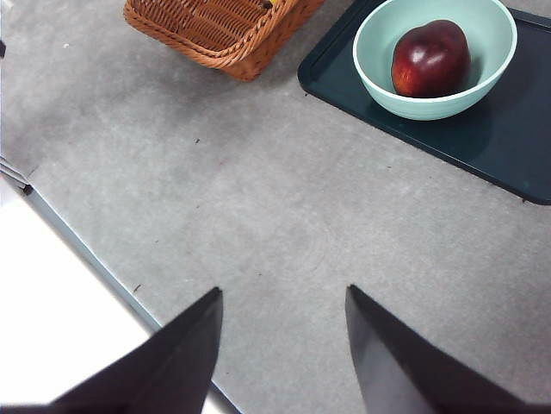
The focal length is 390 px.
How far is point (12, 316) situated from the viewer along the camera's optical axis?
0.377 metres

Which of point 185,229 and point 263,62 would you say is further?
point 263,62

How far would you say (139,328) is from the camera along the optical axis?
337 millimetres

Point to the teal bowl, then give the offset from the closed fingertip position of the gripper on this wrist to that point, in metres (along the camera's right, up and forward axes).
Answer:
(435,102), offset (0.110, 0.105, 0.161)

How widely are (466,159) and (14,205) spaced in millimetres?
470

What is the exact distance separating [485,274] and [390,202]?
87 mm

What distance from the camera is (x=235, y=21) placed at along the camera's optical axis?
0.456 metres

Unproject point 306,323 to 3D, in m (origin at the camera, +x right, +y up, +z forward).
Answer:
(0.019, -0.091, 0.299)

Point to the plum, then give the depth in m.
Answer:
(431, 57), 0.299 m

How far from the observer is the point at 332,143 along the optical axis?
0.360 m

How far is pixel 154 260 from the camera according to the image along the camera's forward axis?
36.1cm

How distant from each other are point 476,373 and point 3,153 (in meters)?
0.568

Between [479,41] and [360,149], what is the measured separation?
0.130 metres

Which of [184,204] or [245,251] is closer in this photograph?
[245,251]

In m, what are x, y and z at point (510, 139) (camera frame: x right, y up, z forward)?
(0.182, 0.053, 0.311)

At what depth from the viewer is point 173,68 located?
46.2 centimetres

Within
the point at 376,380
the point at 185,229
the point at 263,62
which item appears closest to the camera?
the point at 376,380

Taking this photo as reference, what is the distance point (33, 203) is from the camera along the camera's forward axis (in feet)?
1.435

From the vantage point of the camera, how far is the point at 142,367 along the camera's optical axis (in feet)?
0.255
